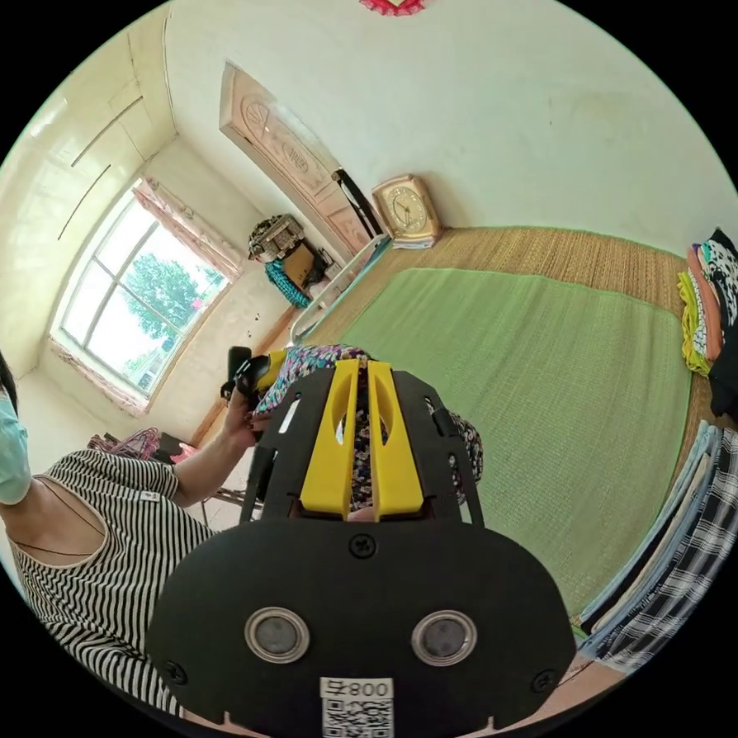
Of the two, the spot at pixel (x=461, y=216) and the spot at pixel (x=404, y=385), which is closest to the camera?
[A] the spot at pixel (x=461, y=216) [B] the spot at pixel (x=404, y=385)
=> B
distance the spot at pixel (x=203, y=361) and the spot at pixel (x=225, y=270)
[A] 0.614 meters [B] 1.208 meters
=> B
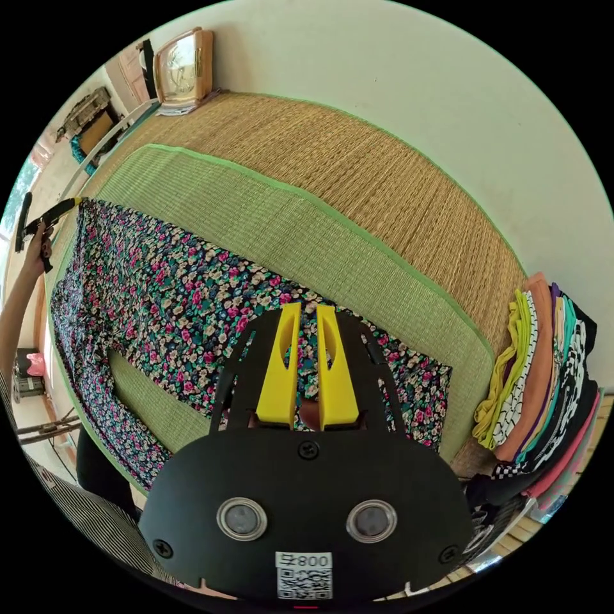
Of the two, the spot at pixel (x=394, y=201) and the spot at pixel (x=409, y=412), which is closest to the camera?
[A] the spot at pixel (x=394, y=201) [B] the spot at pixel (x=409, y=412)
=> B
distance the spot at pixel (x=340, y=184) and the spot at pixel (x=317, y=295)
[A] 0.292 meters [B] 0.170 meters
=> B
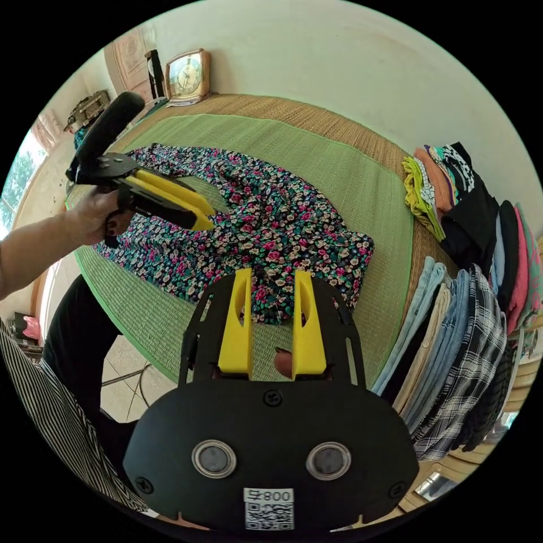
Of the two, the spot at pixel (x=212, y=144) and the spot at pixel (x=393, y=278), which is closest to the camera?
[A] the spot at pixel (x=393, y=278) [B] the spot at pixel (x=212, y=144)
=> A
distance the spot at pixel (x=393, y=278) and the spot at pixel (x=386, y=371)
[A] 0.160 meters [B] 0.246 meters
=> A
